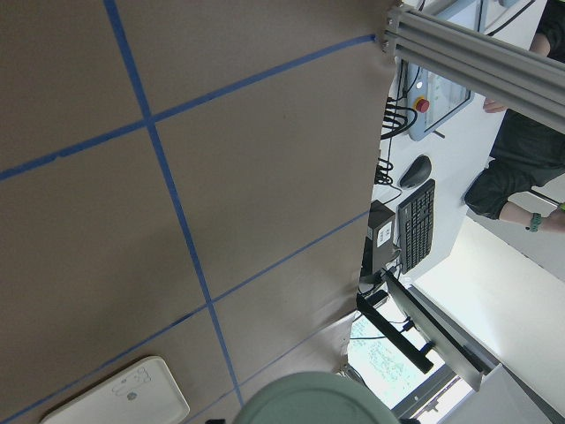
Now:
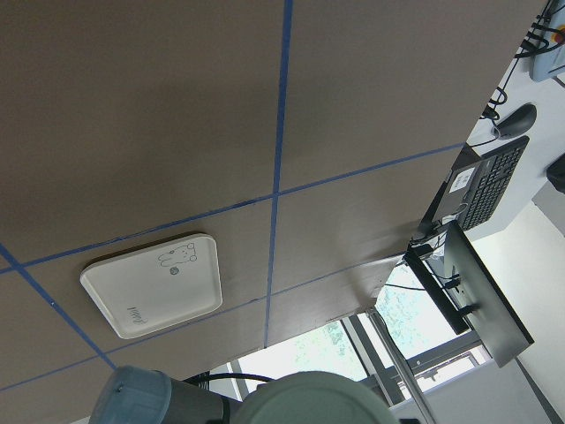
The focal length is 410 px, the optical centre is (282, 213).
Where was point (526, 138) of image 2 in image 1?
[432, 180]
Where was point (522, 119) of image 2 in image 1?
[420, 169]
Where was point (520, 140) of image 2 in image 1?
[427, 184]
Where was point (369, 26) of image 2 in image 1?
[243, 160]
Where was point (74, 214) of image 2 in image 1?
[19, 378]
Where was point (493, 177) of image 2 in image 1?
[416, 219]
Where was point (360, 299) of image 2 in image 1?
[331, 360]
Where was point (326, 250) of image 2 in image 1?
[277, 331]
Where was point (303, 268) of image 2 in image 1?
[261, 354]
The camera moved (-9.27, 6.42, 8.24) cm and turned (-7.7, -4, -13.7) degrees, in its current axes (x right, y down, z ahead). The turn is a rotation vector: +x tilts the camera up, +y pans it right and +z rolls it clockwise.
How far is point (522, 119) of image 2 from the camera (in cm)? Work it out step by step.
In image 1: (420, 169)
Lens distortion: small
Without the rotation = (420, 169) rotated by (7.7, 4, 13.7) degrees = (469, 150)
Disparity in x = 469 - 522 = -53 px
Pixels from centre = 469 - 282 = 187 px
Depth = (focal length * move right - pixels from centre * move ahead) / disparity = (410 * (-9.27) - 187 * 8.24) / (-53) = (-3800.7 - 1540.88) / (-53) = -5341.58 / (-53) = 100.8 cm
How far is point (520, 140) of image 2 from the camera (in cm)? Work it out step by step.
In image 1: (427, 184)
Lens distortion: small
Without the rotation = (427, 184) rotated by (7.7, 4, 13.7) degrees = (472, 167)
Disparity in x = 472 - 520 = -48 px
Pixels from centre = 472 - 282 = 190 px
Depth = (focal length * move right - pixels from centre * move ahead) / disparity = (410 * (-9.27) - 190 * 8.24) / (-48) = (-3800.7 - 1565.6) / (-48) = -5366.3 / (-48) = 111.8 cm
